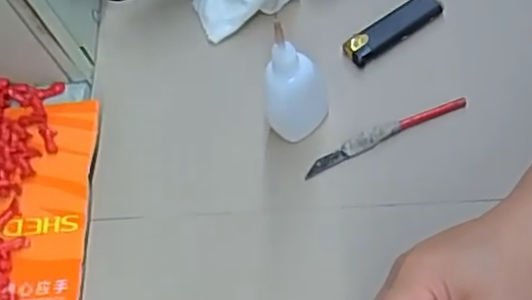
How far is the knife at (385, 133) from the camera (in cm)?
45.6
